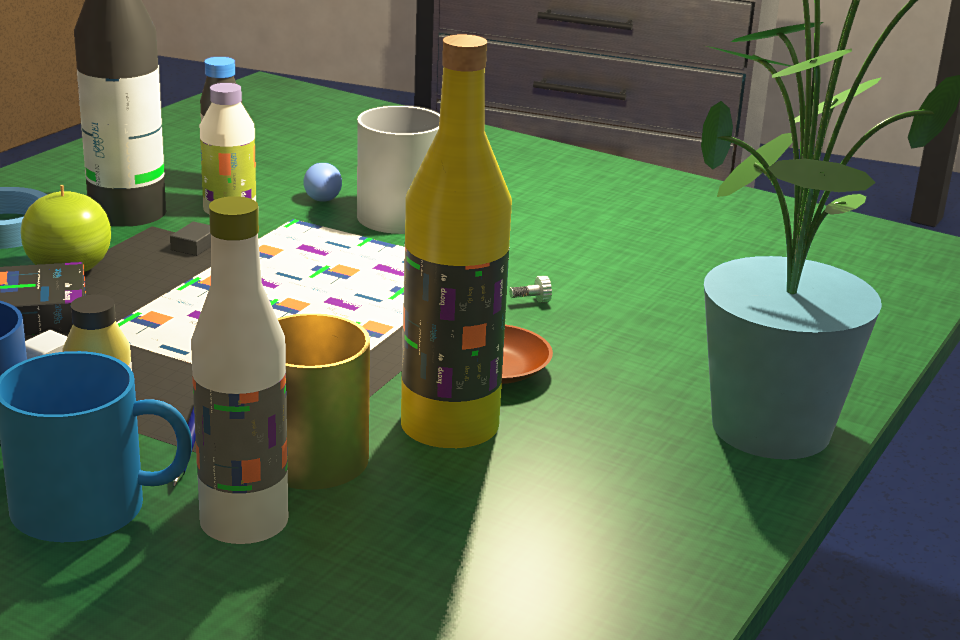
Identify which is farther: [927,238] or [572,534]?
[927,238]

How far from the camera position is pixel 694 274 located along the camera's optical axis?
4.605ft

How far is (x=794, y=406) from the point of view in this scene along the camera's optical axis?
108.0 centimetres

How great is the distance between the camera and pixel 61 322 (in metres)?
1.236

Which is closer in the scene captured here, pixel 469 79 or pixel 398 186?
pixel 469 79

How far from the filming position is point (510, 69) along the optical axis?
254.2cm

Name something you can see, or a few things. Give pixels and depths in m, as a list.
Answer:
- block [191,239]: 1.387 m

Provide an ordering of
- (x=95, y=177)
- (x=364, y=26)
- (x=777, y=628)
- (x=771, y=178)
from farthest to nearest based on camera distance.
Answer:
(x=364, y=26)
(x=777, y=628)
(x=95, y=177)
(x=771, y=178)

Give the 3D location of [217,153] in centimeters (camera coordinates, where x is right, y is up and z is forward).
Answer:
(-25.8, 16.3, 144.7)

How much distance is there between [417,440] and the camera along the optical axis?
1111 mm

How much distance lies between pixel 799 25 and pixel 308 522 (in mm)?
489

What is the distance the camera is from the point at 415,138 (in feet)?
4.654

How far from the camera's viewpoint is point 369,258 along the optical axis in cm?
140.3

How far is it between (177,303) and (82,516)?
14.12 inches

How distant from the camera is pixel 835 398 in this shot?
1.090 m

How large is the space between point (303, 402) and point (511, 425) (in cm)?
19.3

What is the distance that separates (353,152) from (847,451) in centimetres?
74.0

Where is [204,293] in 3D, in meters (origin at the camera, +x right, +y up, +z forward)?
(-0.247, 0.024, 1.320)
